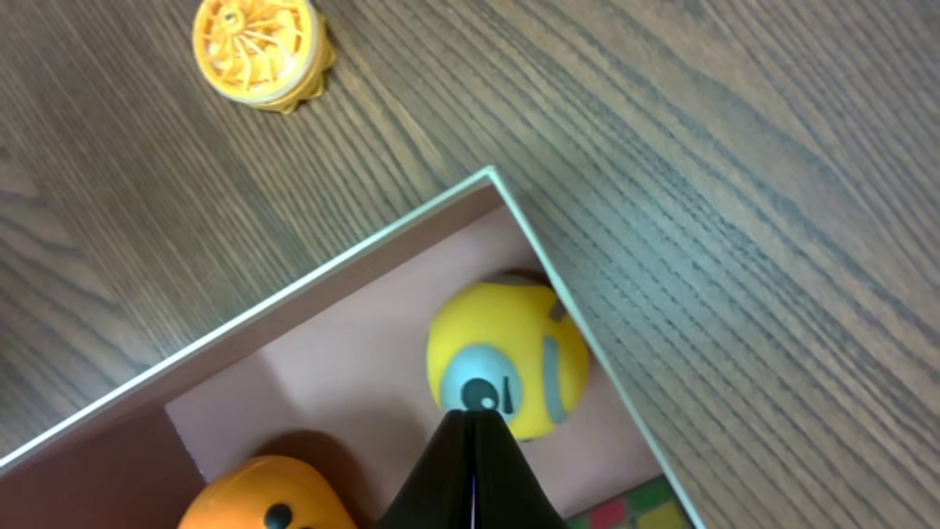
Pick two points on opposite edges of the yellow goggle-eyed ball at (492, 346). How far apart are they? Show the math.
True size ≈ 5.4 cm
Opposite edges: (432, 323), (585, 382)
Size in the image = √((585 − 432)² + (382 − 323)²) = 164 px
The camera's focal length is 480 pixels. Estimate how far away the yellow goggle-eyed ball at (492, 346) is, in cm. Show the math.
Distance from the camera = focal length × true size / size in the image = 480 × 5.4 / 164 = 15.8 cm
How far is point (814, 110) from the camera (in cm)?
18.3
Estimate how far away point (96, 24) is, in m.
0.22
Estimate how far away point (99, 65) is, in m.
0.22
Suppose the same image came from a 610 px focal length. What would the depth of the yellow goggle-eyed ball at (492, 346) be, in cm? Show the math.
Distance from the camera = focal length × true size / size in the image = 610 × 5.4 / 164 = 20.1 cm
